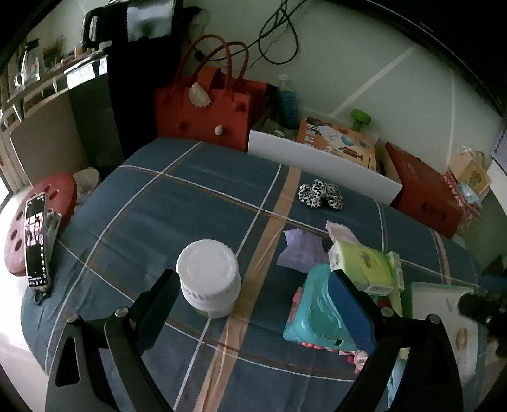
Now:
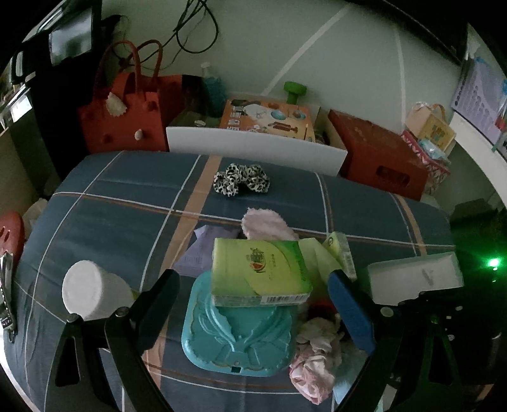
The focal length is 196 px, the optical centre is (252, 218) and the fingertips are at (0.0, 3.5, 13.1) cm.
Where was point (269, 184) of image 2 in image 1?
[343, 203]
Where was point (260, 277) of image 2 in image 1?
[370, 271]
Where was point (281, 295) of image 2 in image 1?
[380, 286]
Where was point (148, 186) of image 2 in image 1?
[234, 181]
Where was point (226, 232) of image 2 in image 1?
[316, 237]
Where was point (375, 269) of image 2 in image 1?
[416, 287]
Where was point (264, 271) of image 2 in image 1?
[371, 267]
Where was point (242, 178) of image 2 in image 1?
[326, 194]
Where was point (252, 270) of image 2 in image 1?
[365, 266]
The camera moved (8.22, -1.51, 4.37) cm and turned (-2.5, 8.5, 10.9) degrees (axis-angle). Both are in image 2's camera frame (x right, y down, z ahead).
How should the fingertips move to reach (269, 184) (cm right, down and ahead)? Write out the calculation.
Same point in image 1: (343, 203)
Lens distortion: too large to triangulate
Depth by eye ≈ 31.7 cm
Right of the camera = (x - centre x) × depth / focal length = (269 - 252) × 31.7 / 196 = 2.7 cm
Down from the camera = (y - centre y) × depth / focal length = (184 - 218) × 31.7 / 196 = -5.5 cm
From the fingertips = (right, down, depth) - fingertips = (2.7, -5.5, 31.7) - (0.0, 3.5, 13.1) = (2.7, -9.0, 18.6) cm
Between the fingers? no
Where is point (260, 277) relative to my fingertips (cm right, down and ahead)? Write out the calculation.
Same point in image 1: (370, 271)
Lens distortion: too large to triangulate
Depth by eye ≈ 11.7 cm
Right of the camera ≈ 0.5 cm
Down from the camera ≈ 3.7 cm
From the fingertips = (right, down, depth) - fingertips = (0.5, 3.7, 11.7) - (0.0, 3.5, 13.1) = (0.5, 0.2, -1.4) cm
Between the fingers? yes
